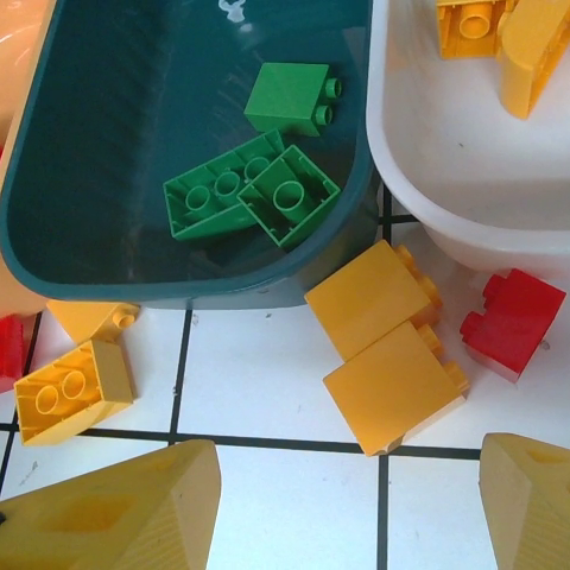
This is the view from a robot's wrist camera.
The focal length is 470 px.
### Suppose I mirror this picture across its vertical axis. Would the teal container located at 143,83 then appear on the left or right?
Right.

### Which side of the image, left or right, is farther from the orange container located at 0,32?
Right.

